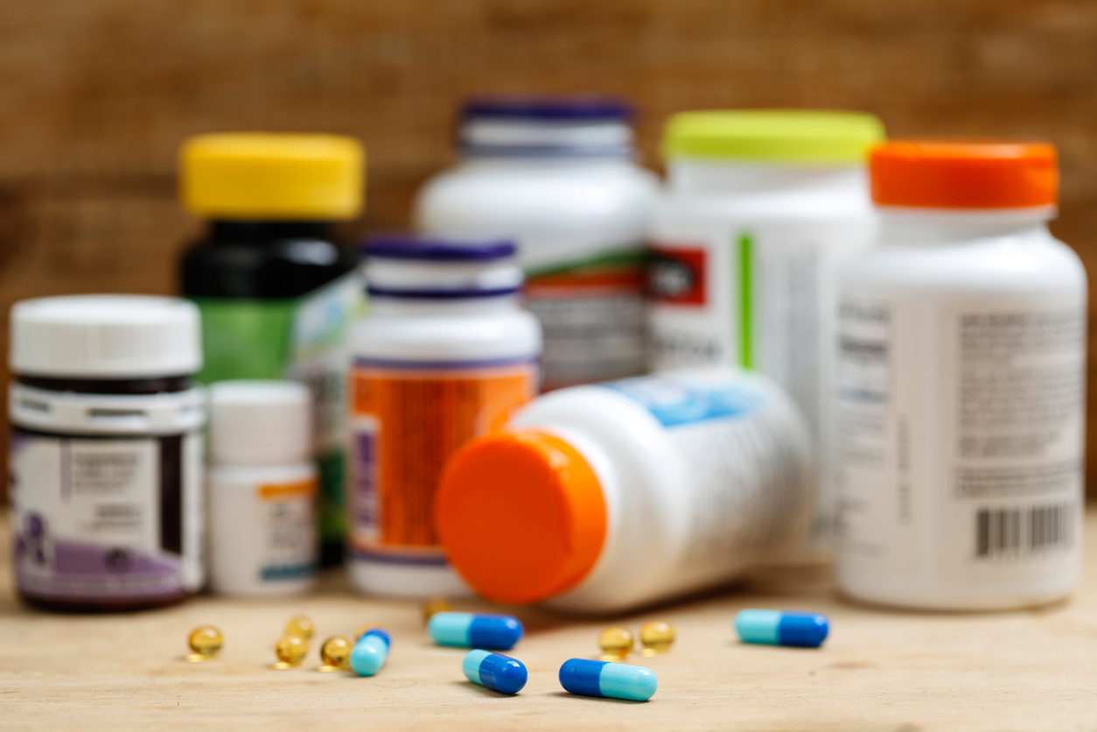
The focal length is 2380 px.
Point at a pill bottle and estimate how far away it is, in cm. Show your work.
Position in the image: (960, 385)
Endpoints: (957, 609), (967, 145)
Span in the image = √((967 − 957)² + (609 − 145)²) = 464 px
Actual span ≈ 11.1 cm
Distance from the camera = focal length × actual span / span in the image = 2380 × 11.1 / 464 = 56.9 cm
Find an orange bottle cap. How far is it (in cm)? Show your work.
Position in the image: (963, 173)
Endpoints: (871, 173), (1058, 176)
Span in the image = √((1058 − 871)² + (176 − 173)²) = 187 px
Actual span ≈ 4.4 cm
Distance from the camera = focal length × actual span / span in the image = 2380 × 4.4 / 187 = 56.0 cm
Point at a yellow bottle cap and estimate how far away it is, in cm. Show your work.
Position in the image: (272, 177)
Endpoints: (182, 174), (364, 177)
Span in the image = √((364 − 182)² + (177 − 174)²) = 182 px
Actual span ≈ 4.8 cm
Distance from the camera = focal length × actual span / span in the image = 2380 × 4.8 / 182 = 62.8 cm
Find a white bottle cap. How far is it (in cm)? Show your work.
Position in the image: (106, 337)
Endpoints: (11, 337), (199, 337)
Span in the image = 199 − 11 = 188 px
Actual span ≈ 4.6 cm
Distance from the camera = focal length × actual span / span in the image = 2380 × 4.6 / 188 = 58.2 cm
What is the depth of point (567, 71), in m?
0.701
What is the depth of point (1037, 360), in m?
0.569
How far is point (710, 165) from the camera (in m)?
0.624
